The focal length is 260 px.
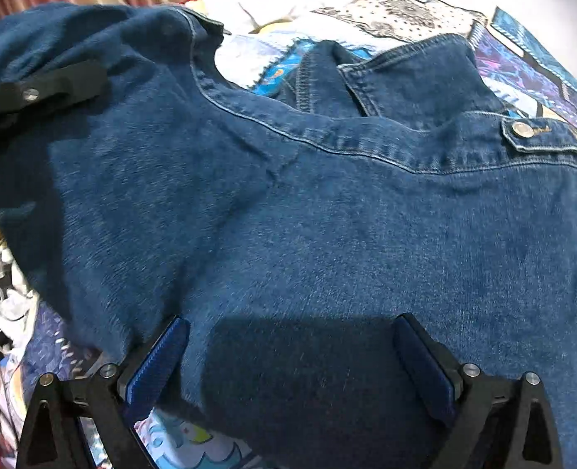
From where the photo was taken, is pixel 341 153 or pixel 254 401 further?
pixel 341 153

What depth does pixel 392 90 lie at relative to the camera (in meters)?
0.172

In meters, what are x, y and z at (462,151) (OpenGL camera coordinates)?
(0.113, 0.055, -0.132)

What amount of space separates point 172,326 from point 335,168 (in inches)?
5.05

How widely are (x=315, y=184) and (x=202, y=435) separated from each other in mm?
163

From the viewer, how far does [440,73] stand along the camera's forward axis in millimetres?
150

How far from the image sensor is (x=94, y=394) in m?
0.047

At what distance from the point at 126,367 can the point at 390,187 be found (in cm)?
15.9

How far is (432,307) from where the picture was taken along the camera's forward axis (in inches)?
4.15

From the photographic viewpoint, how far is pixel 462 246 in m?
0.115

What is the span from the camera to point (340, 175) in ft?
0.507

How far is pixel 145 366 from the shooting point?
2.67 inches

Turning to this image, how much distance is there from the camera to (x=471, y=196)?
0.125m

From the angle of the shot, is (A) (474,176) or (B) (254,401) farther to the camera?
(A) (474,176)

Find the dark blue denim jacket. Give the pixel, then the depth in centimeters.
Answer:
(328, 220), 14.1 centimeters

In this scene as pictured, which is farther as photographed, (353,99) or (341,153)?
(353,99)

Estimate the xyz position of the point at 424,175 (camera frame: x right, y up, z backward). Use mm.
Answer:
(86, 38, -143)
